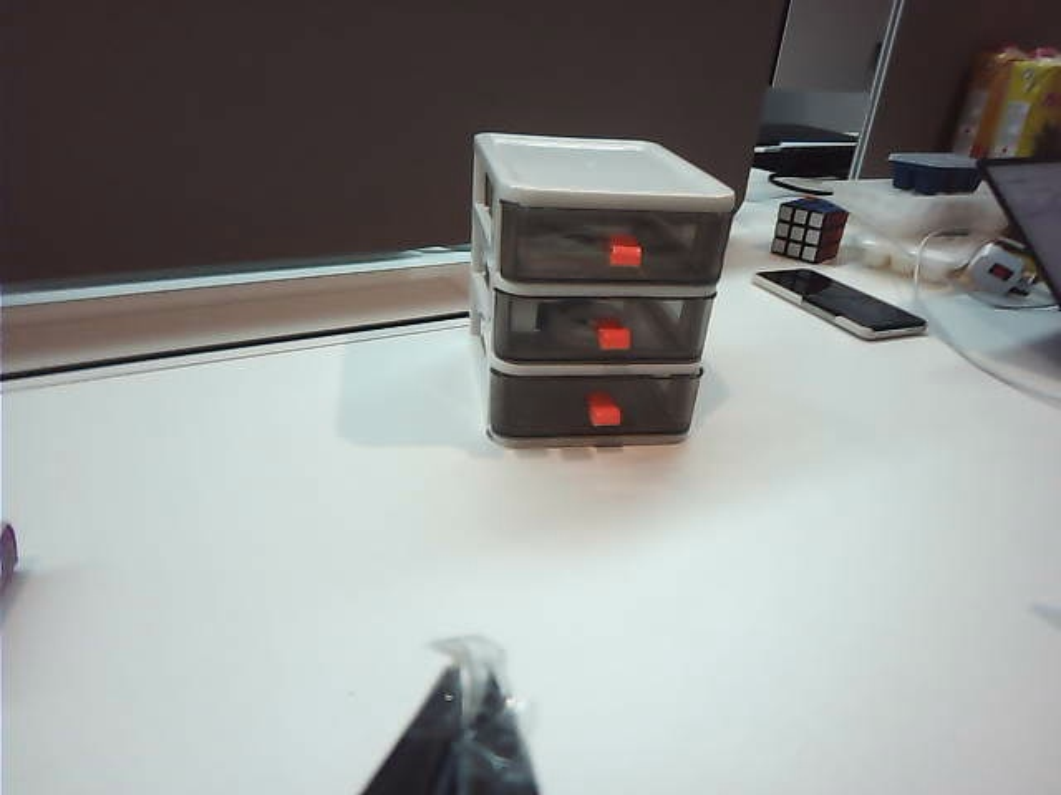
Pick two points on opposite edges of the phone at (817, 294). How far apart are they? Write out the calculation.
Actual size ≈ 16.5 cm
Endpoints: (764, 271), (908, 335)
Size in the image = sqrt((908 - 764)^2 + (335 - 271)^2) = 158 px
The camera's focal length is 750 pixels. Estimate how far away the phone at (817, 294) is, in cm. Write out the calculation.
Depth = focal length * actual size / size in the image = 750 * 16.5 / 158 = 78.3 cm
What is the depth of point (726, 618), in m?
0.347
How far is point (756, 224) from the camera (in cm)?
102.5
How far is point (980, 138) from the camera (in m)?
0.957
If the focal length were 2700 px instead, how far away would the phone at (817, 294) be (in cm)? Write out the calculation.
Depth = focal length * actual size / size in the image = 2700 * 16.5 / 158 = 282.0 cm
